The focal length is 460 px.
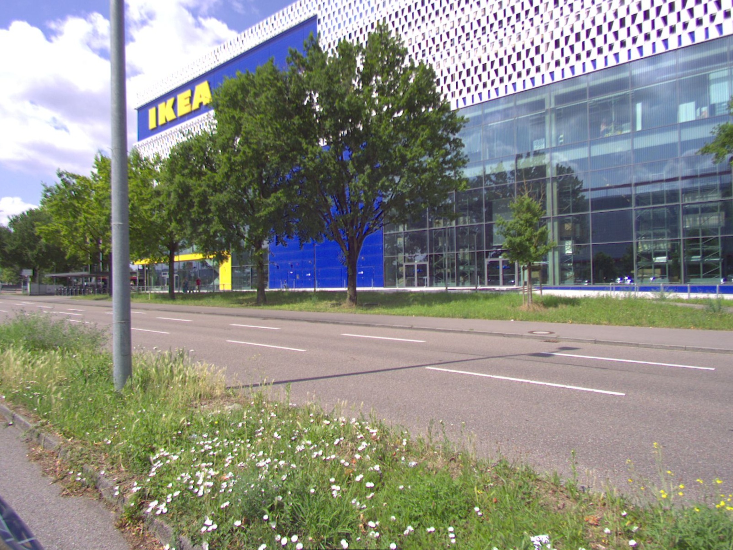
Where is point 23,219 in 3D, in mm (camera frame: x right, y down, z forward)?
(-46733, -7367, 60677)

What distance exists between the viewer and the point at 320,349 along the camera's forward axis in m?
10.8

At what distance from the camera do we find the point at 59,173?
43.0 m

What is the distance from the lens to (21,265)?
57.3 meters

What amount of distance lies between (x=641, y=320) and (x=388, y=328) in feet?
28.2

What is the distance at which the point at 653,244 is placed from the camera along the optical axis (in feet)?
102

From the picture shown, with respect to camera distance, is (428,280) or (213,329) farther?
(428,280)

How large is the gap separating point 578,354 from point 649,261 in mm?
25392

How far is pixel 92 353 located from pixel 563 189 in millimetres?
47443

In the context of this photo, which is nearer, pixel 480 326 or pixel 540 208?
pixel 480 326

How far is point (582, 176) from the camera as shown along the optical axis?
111ft

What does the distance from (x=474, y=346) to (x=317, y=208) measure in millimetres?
15615

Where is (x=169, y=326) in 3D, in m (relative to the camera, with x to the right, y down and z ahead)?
(-8.21, 2.08, 18.76)

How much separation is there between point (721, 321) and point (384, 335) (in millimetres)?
11029

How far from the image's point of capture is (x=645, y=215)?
31589mm

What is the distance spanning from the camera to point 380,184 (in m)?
21.5

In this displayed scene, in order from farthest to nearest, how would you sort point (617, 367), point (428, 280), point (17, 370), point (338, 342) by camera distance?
point (428, 280) → point (338, 342) → point (617, 367) → point (17, 370)

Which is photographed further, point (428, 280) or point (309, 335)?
point (428, 280)

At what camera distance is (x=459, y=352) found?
10628 mm

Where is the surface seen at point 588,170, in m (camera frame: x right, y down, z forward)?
(16.15, -7.36, 33.80)

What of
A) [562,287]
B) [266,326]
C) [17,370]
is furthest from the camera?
[562,287]

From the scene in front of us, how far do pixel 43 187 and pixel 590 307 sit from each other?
159ft

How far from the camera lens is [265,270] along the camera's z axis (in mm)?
30190
